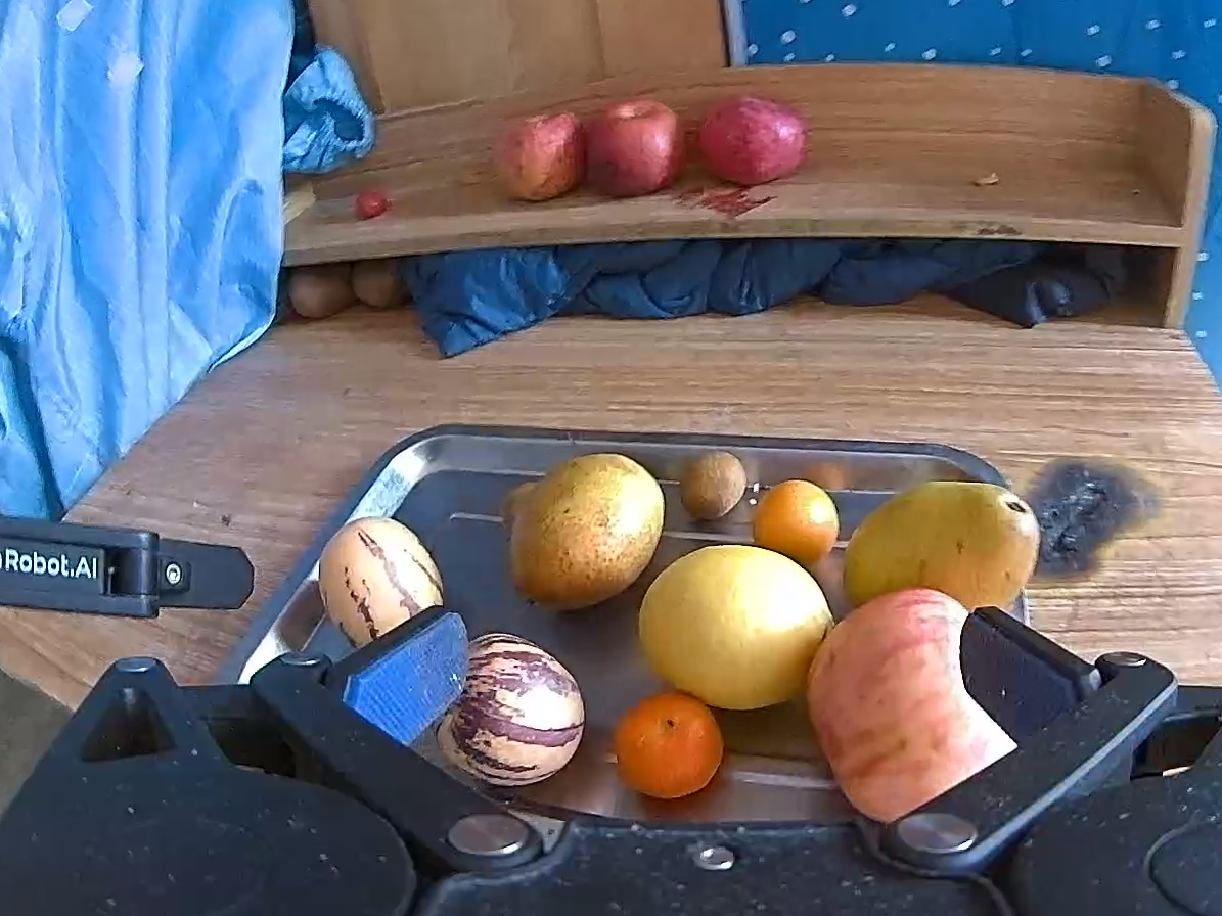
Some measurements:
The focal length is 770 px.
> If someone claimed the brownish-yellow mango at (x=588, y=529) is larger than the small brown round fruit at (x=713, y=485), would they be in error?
no
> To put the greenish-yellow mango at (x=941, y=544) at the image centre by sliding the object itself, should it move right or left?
left
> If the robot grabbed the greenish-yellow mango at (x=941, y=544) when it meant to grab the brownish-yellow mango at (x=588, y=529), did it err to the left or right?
right
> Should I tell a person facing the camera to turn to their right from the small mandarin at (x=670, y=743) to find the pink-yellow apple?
no
